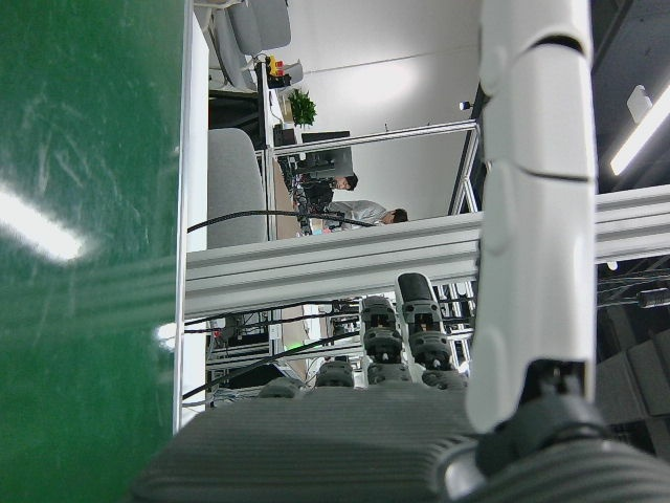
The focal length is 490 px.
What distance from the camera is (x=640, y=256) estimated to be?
17.97 inches

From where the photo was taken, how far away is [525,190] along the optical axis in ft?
0.214

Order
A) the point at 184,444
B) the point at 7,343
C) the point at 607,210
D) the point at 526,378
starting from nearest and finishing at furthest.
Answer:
the point at 526,378 → the point at 184,444 → the point at 7,343 → the point at 607,210

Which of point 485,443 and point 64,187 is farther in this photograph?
point 64,187

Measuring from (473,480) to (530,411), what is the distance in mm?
17

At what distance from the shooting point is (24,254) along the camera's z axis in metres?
0.177

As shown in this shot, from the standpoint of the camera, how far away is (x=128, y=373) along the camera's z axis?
0.240m

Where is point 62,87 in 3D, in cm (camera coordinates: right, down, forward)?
(-12.3, -7.5, 21.7)

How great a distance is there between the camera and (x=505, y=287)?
2.58 inches

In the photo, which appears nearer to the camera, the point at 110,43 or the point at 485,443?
the point at 485,443

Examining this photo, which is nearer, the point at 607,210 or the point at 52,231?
the point at 52,231

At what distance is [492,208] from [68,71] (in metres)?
0.227

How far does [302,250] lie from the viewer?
47.1 cm

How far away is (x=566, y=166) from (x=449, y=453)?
46mm

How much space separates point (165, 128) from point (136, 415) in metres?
0.195

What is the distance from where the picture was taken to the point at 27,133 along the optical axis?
18.9 cm

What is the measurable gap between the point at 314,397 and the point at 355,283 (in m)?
0.373

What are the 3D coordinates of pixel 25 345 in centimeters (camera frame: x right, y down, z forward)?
(-11.1, 3.2, 17.2)

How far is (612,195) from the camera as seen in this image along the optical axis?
46.8cm

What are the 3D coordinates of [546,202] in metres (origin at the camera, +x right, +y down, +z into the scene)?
(0.028, -0.007, 0.064)

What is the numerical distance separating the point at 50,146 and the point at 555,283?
0.209 meters

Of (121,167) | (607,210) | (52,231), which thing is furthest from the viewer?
(607,210)

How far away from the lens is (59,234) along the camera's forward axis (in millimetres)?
199
